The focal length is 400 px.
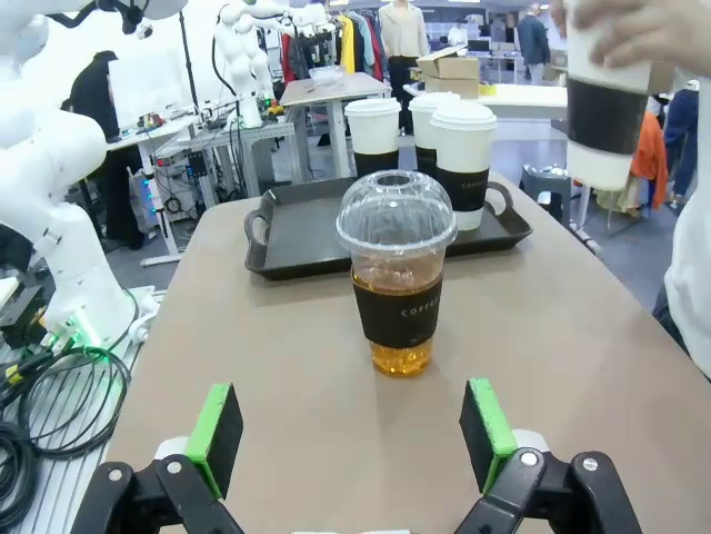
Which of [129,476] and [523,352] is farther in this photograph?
[523,352]

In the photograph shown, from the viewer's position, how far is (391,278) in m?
0.289

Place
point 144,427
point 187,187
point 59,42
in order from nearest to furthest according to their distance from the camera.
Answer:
point 144,427
point 59,42
point 187,187

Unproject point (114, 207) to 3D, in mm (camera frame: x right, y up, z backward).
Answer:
(-1680, 493, -2426)

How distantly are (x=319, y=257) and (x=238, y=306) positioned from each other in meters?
0.133

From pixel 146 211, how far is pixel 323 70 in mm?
1649

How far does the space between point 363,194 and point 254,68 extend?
2450mm

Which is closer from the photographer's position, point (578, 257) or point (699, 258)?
point (699, 258)

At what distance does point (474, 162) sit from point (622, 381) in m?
0.325

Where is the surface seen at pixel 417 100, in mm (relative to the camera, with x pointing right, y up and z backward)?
(97, 283, -595)

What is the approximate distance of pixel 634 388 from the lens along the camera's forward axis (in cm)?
30.5

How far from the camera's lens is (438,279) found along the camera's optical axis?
0.303 m

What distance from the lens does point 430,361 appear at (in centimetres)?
37.4

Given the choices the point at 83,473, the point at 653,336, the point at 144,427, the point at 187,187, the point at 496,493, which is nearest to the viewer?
the point at 496,493

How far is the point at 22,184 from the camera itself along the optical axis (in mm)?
446

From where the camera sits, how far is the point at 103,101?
5.850 feet

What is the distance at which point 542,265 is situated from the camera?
488 millimetres

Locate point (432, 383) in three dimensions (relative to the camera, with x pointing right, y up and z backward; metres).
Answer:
(0.069, -0.094, -0.350)

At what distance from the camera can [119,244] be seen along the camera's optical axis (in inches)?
107.00

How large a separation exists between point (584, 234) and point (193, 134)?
249.5cm

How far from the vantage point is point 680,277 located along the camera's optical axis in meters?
0.375

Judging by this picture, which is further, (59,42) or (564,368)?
(59,42)

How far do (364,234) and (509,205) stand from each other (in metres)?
0.385
